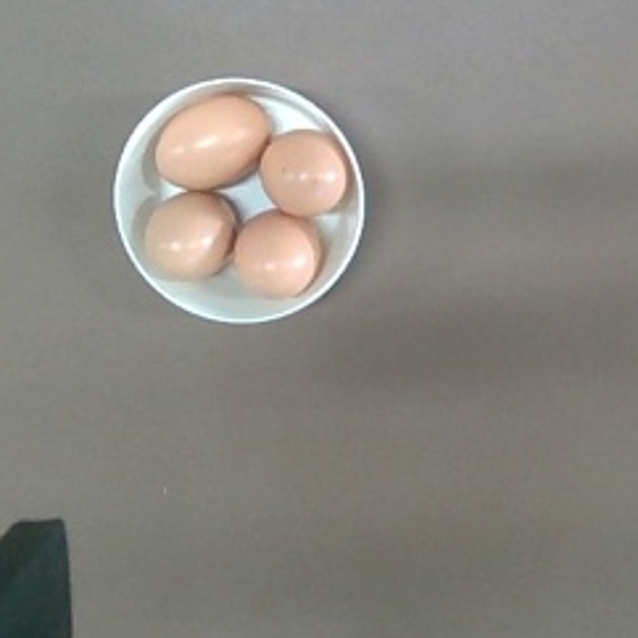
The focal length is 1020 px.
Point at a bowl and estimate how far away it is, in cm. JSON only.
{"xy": [220, 296], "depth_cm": 50.1}
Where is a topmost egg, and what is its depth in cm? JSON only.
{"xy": [209, 148], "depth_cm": 49.0}
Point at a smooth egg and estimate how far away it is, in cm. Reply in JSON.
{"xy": [278, 249], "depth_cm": 49.0}
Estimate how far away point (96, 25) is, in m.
0.516
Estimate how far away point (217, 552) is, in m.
0.567
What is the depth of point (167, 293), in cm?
49.7
